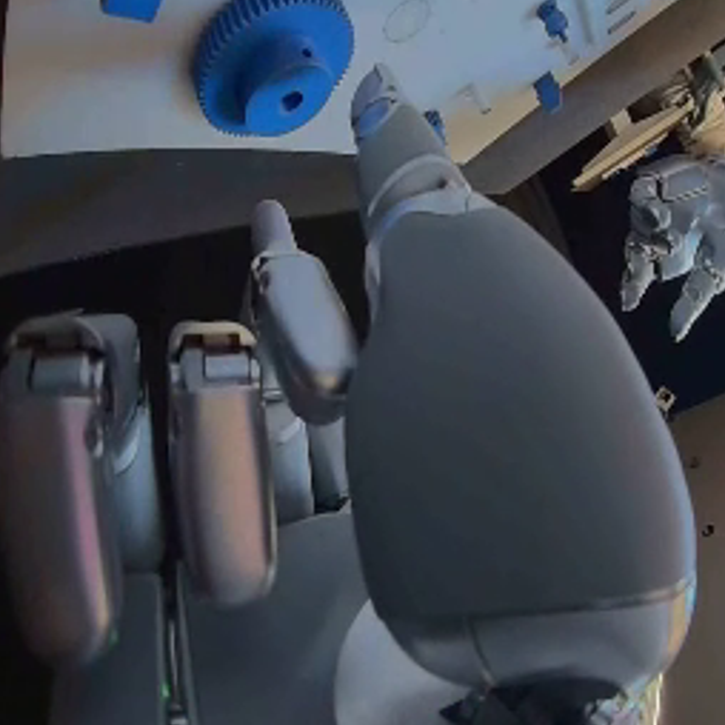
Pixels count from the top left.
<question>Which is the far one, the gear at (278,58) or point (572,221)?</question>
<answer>It would be point (572,221).</answer>
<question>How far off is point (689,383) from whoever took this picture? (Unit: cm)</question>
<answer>The depth is 210.8 cm.</answer>
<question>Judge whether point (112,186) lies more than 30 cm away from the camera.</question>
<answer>nope</answer>
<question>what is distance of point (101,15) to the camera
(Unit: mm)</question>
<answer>I'd say 72 mm.</answer>
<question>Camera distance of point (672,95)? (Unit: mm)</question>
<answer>That's 1109 mm.</answer>
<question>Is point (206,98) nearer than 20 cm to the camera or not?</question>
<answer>yep</answer>
